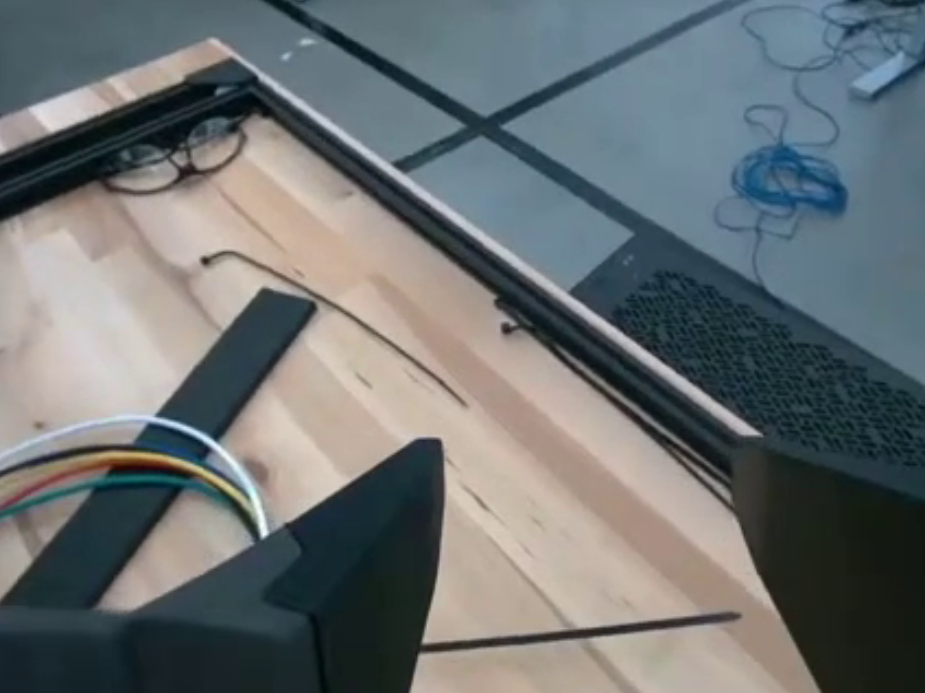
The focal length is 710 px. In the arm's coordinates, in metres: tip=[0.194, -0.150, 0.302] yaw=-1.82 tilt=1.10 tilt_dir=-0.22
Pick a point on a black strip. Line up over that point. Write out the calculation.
Black strip: pixel (64, 582)
Spot straight below the gripper: below the image
Gap right in the image: about -0.302 m
Gap up in the image: about 0.117 m
Image right, in the arm's axes = (cos(yaw), sin(yaw)) = (cos(-1.82), sin(-1.82)) = (-0.247, -0.969)
Image up, in the arm's axes = (-sin(yaw), cos(yaw)) = (0.969, -0.247)
Move = gap right * image right + gap up * image up = -0.302 * (-0.247, -0.969) + 0.117 * (0.969, -0.247) = (0.188, 0.264) m
Target = tip + move = (0.194, -0.150) + (0.188, 0.264) = (0.382, 0.114) m
Length of the move = sqrt(0.188^2 + 0.264^2) = 0.324 m
Already lined up (within 0.02 m)? 0.324 >= 0.02, so no
